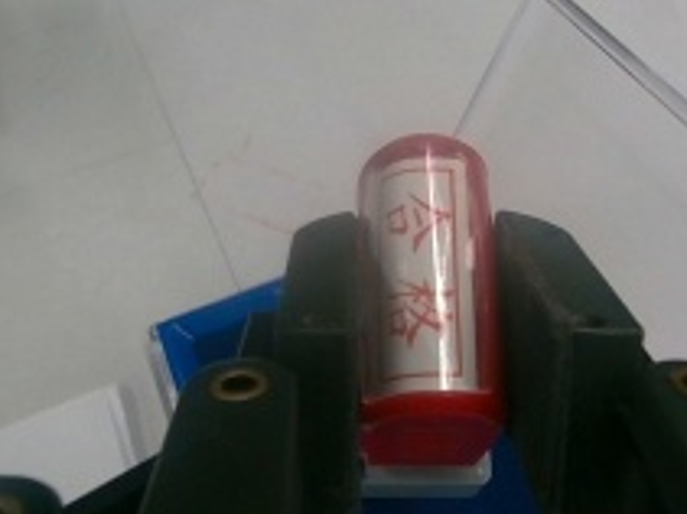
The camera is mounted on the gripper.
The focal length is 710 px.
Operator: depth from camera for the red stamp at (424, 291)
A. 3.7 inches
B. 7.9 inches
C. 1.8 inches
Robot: A
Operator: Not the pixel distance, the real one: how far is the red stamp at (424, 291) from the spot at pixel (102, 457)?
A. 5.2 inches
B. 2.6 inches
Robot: A
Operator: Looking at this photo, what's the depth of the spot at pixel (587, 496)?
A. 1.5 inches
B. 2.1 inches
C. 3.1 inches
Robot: C
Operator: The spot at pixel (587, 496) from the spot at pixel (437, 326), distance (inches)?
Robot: 1.1 inches.
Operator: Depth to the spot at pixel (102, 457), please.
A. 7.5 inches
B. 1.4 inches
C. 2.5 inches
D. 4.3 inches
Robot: A
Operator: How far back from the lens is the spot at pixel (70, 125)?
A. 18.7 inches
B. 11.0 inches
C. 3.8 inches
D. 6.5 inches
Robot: B
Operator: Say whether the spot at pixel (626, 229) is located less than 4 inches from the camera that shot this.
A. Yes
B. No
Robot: B
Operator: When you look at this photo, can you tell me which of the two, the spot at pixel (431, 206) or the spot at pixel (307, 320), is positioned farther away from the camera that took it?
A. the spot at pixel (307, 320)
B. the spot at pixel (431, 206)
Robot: B
